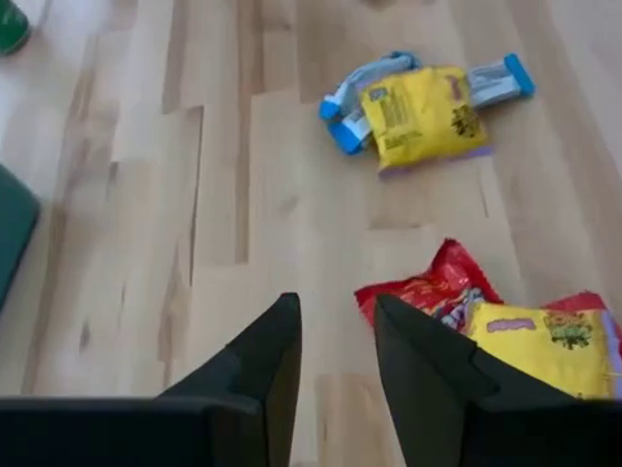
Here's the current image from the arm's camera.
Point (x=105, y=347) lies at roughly 11.7 inches from the camera.
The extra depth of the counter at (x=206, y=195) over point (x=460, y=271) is 3.3 inches.
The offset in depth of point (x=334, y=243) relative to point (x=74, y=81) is -5.1 inches.
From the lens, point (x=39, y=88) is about 17.0 inches away.
